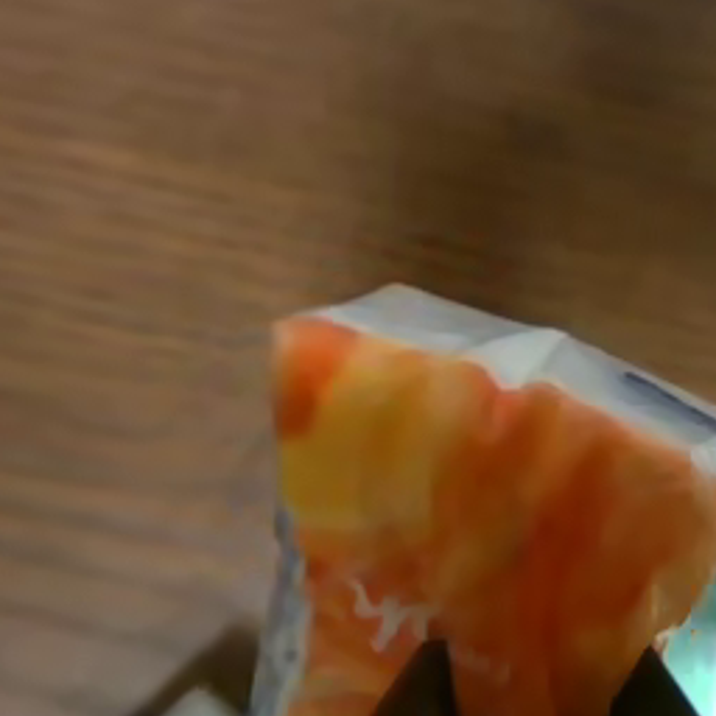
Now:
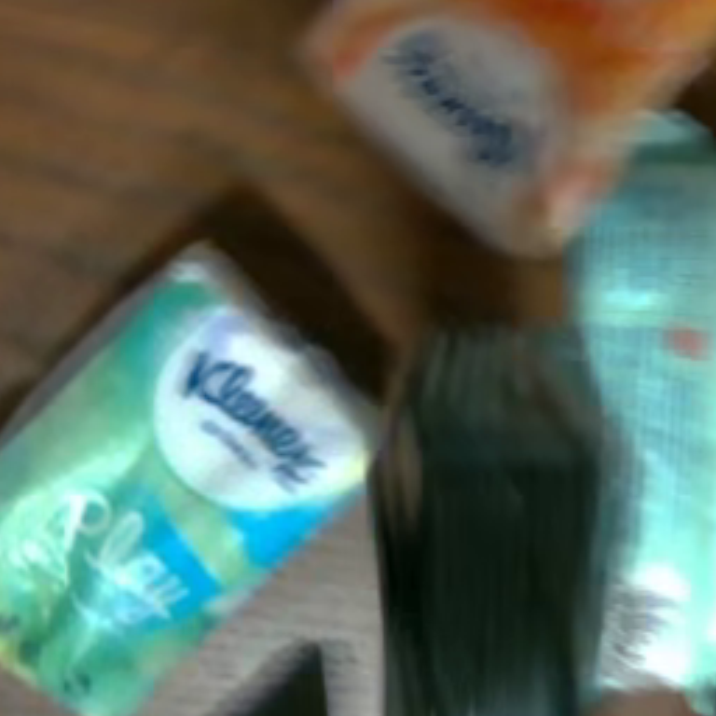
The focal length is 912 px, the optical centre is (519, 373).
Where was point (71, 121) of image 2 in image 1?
[91, 578]
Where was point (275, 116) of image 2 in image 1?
[271, 563]
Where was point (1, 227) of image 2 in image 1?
[22, 675]
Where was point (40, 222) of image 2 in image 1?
[57, 669]
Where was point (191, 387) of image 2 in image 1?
out of view
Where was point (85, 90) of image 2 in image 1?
[105, 550]
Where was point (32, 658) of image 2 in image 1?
out of view
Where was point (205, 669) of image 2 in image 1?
out of view
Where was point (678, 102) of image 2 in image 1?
hidden
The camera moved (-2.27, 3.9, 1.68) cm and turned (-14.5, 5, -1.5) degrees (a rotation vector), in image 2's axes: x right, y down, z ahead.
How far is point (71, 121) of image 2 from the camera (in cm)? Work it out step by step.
Match in image 1: (91, 578)
Lens distortion: small
Corrected for the turn = (91, 578) rotated by (14.5, -5, 1.5) degrees = (-2, 335)
Shift in y = 335 - 121 = 214 px
Pixels from centre = 335 - 373 = -38 px
Depth = (focal length × move down - pixels from centre × move ahead) / shift = (912 × 3.9 - (-38) × 1.68) / 214 = (3556.8 - (-63.84)) / 214 = 3620.64 / 214 = 16.9 cm
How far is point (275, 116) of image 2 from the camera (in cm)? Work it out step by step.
Match in image 1: (271, 563)
Lens distortion: small
Corrected for the turn = (271, 563) rotated by (14.5, -5, 1.5) degrees = (187, 324)
Shift in y = 324 - 116 = 208 px
Pixels from centre = 324 - 373 = -49 px
Depth = (focal length × move down - pixels from centre × move ahead) / shift = (912 × 3.9 - (-49) × 1.68) / 208 = (3556.8 - (-82.32)) / 208 = 3639.12 / 208 = 17.5 cm
